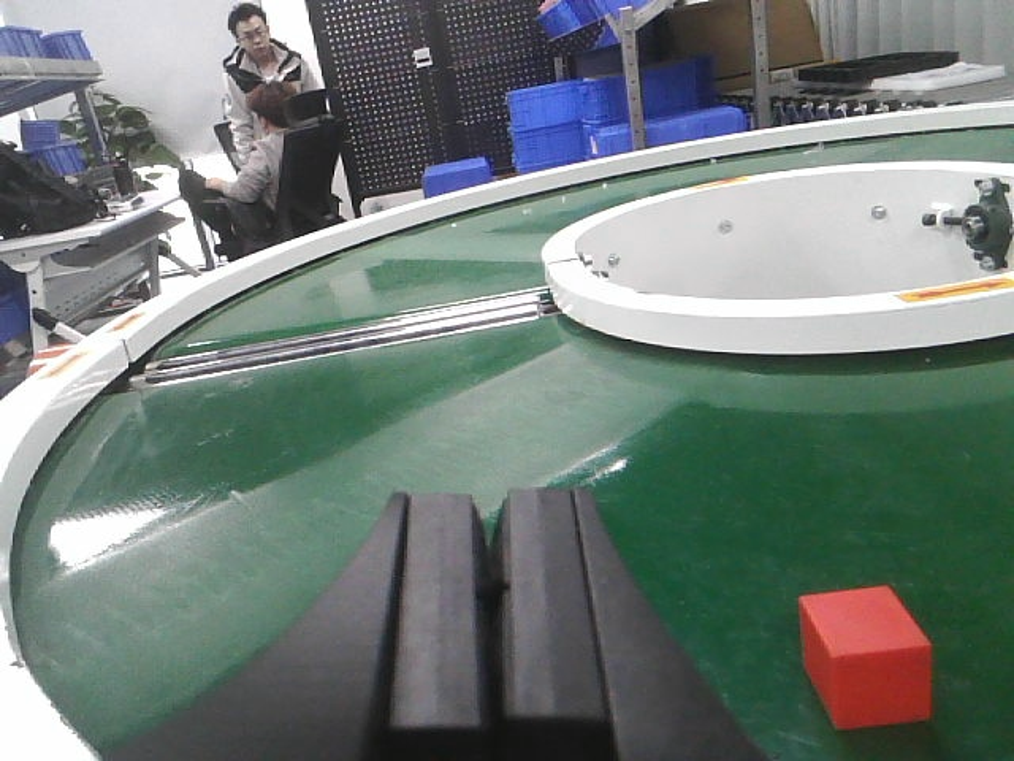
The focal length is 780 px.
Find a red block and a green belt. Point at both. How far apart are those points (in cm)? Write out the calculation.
Red block: at (864, 657), depth ≈ 28.3 cm
Green belt: at (319, 474), depth ≈ 57.1 cm
Difference across the image ≈ 25.9 cm
Depth difference = 57.1 − 28.3 = 28.8 cm
Distance = √(difference across the image² + depth difference²) = √(25.9² + 28.8²) = 38.7 cm
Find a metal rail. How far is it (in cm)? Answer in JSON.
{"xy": [347, 335], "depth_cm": 89.4}
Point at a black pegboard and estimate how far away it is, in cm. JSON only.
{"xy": [411, 81], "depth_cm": 445.6}
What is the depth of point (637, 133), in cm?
245.4
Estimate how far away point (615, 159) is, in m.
1.65
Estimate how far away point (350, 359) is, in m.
0.81
